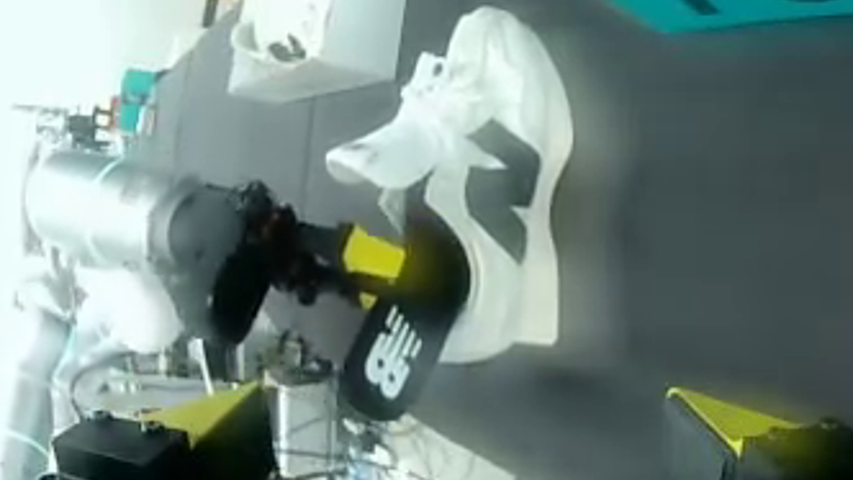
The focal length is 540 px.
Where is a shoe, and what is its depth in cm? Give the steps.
Location: (476, 142)
Edge pixels: (413, 69), (557, 313)
Size in the image = √((557 - 413)² + (313 - 69)²) = 283 px
Real size ≈ 22.2 cm
Distance from the camera = focal length × real size / size in the image = 540 × 22.2 / 283 = 42.4 cm
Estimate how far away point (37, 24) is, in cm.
329.6
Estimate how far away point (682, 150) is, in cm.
34.6
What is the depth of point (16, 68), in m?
3.212
